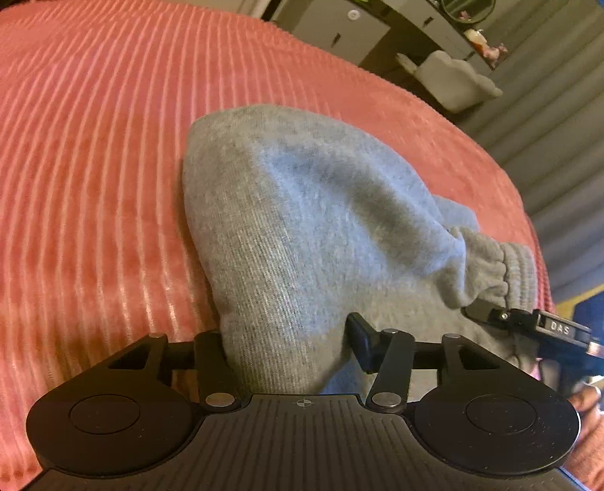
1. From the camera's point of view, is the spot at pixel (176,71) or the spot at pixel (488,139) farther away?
The spot at pixel (488,139)
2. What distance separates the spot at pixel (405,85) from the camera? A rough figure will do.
Approximately 1336 mm
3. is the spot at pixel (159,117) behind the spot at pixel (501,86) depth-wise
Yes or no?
No
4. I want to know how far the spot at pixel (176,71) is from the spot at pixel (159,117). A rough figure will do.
Approximately 63 mm
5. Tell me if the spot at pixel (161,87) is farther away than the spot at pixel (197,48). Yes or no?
No
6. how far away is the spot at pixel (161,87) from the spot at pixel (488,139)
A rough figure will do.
Approximately 1769 mm
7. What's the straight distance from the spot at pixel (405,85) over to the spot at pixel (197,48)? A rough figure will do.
Approximately 1515 mm
